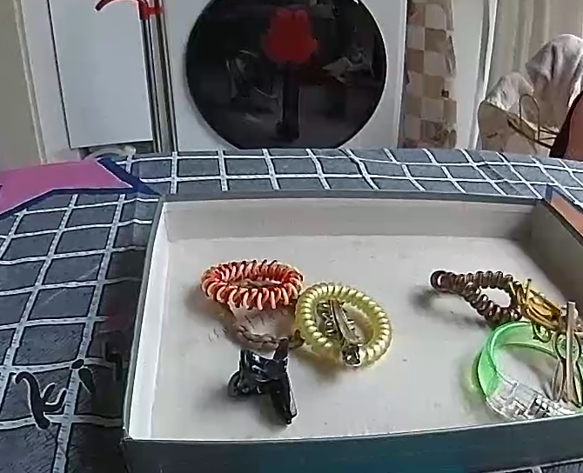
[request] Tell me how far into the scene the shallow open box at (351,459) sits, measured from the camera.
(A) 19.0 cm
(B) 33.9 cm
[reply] (A) 19.0 cm
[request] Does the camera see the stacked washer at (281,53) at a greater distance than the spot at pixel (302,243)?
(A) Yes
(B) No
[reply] (A) Yes
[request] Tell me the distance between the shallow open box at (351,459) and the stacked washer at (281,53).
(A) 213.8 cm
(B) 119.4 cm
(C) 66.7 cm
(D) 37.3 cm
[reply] (B) 119.4 cm
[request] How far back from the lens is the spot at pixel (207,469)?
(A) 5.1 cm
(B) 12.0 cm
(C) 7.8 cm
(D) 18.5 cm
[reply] (D) 18.5 cm
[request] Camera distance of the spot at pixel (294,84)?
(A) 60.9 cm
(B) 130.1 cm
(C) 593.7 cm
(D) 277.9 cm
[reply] (B) 130.1 cm
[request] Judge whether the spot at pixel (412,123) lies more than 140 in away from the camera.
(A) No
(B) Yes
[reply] (A) No
